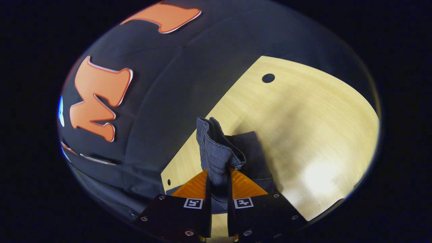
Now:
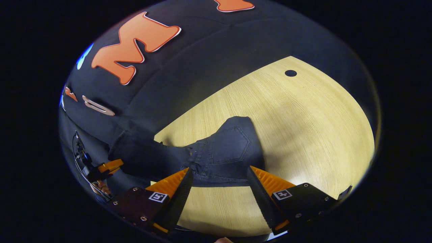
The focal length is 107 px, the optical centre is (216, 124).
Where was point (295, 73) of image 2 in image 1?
[273, 77]
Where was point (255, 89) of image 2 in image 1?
[237, 111]
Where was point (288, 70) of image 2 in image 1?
[264, 74]
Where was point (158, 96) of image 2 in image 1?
[146, 142]
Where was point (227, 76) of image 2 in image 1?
[204, 103]
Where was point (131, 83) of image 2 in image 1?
[116, 139]
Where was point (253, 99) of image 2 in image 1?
[239, 123]
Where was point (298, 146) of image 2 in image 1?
[300, 164]
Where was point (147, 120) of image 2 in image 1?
[148, 164]
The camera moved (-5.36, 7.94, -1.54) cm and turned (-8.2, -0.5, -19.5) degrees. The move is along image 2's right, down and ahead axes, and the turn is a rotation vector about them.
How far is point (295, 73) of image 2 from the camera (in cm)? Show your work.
Match in image 1: (273, 77)
Lens distortion: too large to triangulate
Depth: about 31.7 cm
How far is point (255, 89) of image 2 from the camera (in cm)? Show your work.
Match in image 1: (237, 111)
Lens distortion: too large to triangulate
Depth: about 40.3 cm
